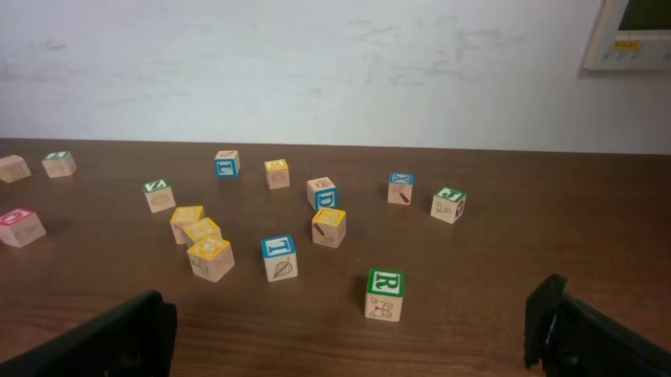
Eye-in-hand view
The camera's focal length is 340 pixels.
Input: As the frame is displayed, does the small cube located at 448,204 sit down or up from the block located at 385,288?
Output: Up
Input: So the gripper opens to 8.8 centimeters. Is the small cube located at 448,204 narrow enough for it? (Y/N)
Output: Y
Input: With an aperture of 6.2 centimeters, is the gripper too narrow for the block located at 385,288? (Y/N)
Output: N
